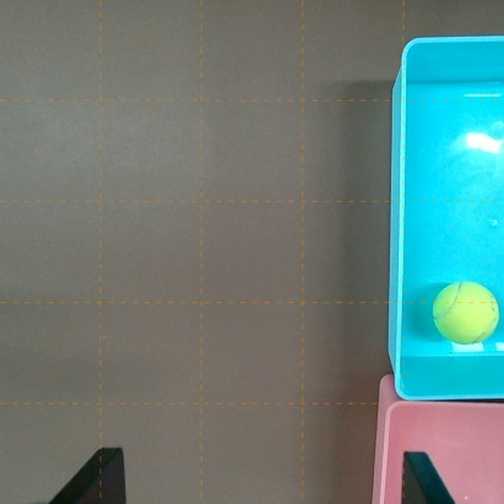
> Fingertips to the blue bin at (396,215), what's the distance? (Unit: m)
0.348
